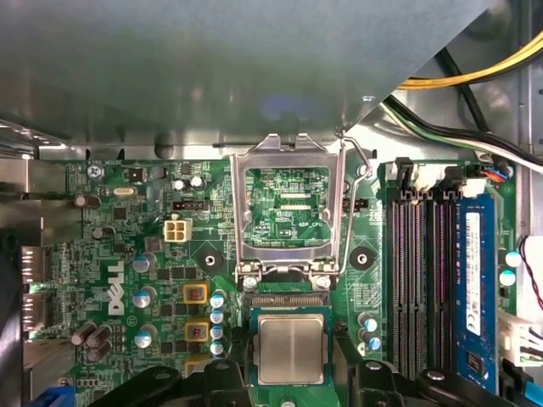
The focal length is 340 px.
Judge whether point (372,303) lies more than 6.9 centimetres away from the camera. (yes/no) yes
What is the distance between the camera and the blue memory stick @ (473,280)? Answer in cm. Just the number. 14.8
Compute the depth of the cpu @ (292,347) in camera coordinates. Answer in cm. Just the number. 15.1
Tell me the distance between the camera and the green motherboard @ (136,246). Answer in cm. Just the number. 16.5
